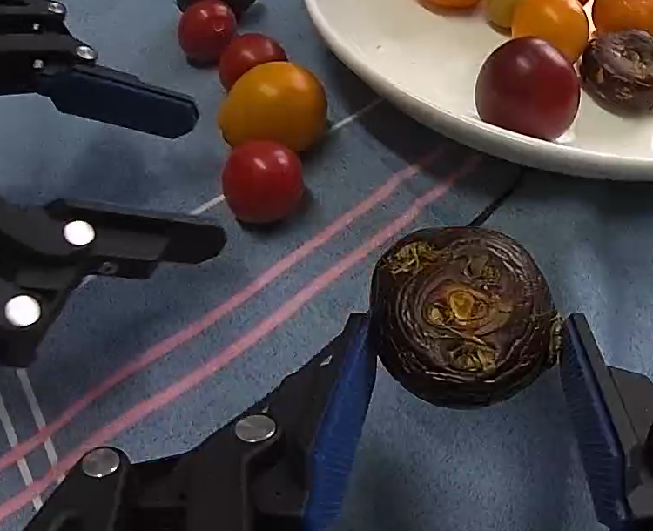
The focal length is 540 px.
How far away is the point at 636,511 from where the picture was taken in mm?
59

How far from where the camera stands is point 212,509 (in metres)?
0.067

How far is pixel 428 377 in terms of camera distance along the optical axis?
110mm

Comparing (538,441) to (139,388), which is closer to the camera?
(538,441)

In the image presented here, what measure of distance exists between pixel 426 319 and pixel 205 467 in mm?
58

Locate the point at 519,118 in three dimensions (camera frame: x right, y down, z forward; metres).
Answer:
(0.065, -0.050, 0.170)

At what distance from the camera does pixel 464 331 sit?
10.9 centimetres

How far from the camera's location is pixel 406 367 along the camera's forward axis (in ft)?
0.372

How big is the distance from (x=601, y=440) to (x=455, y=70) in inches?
7.14

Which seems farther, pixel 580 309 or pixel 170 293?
pixel 170 293

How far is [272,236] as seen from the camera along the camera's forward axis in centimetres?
18.7

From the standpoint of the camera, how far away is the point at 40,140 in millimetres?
222

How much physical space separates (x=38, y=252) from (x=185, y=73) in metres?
0.150

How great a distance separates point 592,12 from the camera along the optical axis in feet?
0.698

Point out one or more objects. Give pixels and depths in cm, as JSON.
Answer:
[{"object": "red tomato", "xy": [261, 181], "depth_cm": 17.1}, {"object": "white oval plate", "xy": [414, 60], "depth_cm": 22.1}, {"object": "dark brown wrinkled fruit", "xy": [467, 314], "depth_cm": 11.0}, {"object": "yellow-orange fruit", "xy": [272, 104], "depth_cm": 18.2}]

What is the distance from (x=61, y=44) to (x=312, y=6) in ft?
0.333

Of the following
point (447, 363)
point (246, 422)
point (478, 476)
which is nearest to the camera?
point (246, 422)

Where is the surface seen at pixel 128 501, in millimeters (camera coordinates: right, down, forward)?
(-32, 36, 72)
